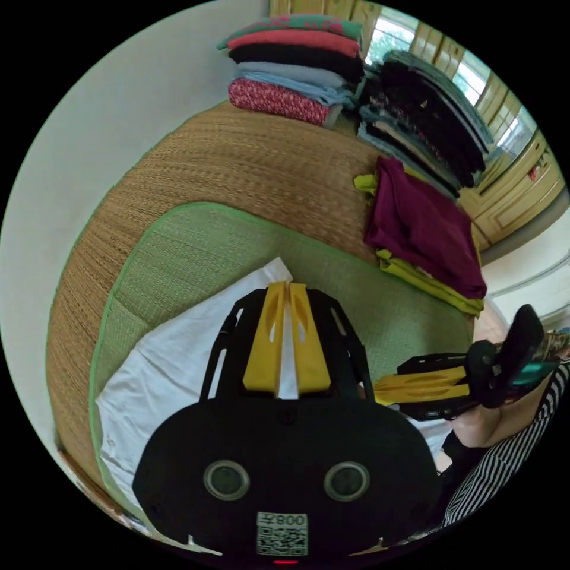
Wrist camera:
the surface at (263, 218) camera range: 27.3 cm
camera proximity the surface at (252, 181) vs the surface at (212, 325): the surface at (212, 325)
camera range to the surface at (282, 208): 28.2 cm
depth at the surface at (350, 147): 36.8 cm
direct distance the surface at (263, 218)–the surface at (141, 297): 25.0 cm
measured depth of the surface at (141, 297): 21.0 cm
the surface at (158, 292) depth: 21.8 cm
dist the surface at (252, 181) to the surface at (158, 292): 27.1 cm
